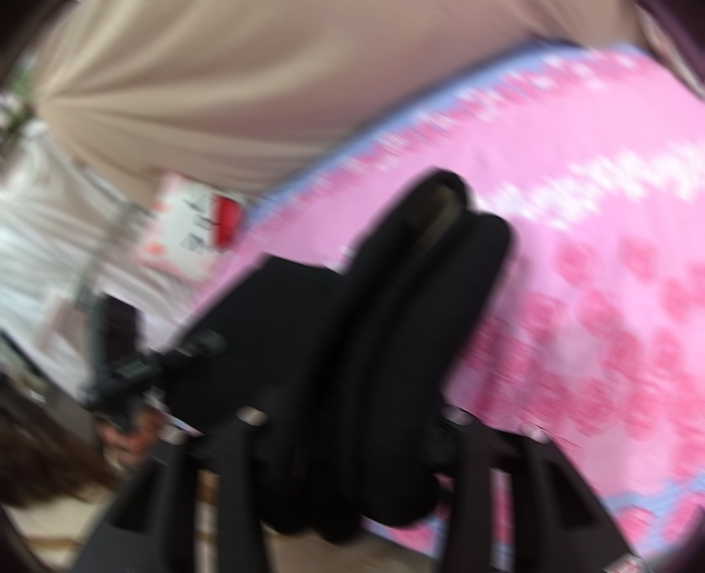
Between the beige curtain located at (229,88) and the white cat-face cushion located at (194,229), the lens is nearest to the beige curtain.
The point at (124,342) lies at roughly 21.9 centimeters from the camera.
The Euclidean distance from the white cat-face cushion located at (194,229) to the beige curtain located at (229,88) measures 50.1 centimeters.
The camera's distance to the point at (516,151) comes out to 22.4 centimeters.
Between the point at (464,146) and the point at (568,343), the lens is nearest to the point at (568,343).
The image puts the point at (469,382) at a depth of 16.2 centimeters.
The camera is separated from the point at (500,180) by 22.3 centimeters.
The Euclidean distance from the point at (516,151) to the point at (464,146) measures 8.2 centimeters.
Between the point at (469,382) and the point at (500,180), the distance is 19.2 centimeters.
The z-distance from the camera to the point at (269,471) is 6.3 centimeters.
